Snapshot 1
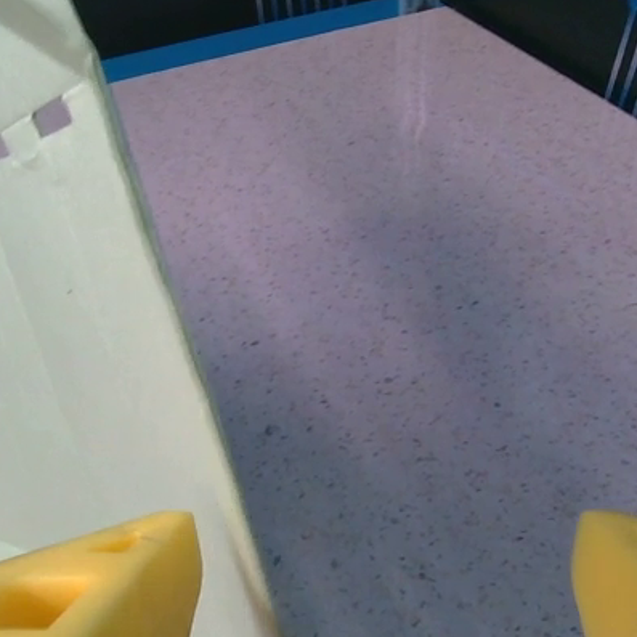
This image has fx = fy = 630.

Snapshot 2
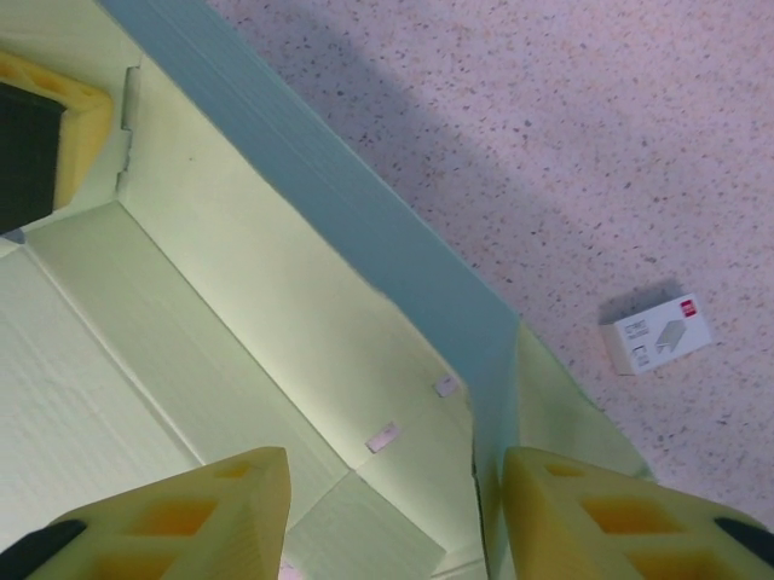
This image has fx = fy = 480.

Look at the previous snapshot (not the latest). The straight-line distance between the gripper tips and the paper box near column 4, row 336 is 14.9 centimeters.
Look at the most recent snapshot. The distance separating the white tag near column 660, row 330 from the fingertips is 21.9 centimeters.
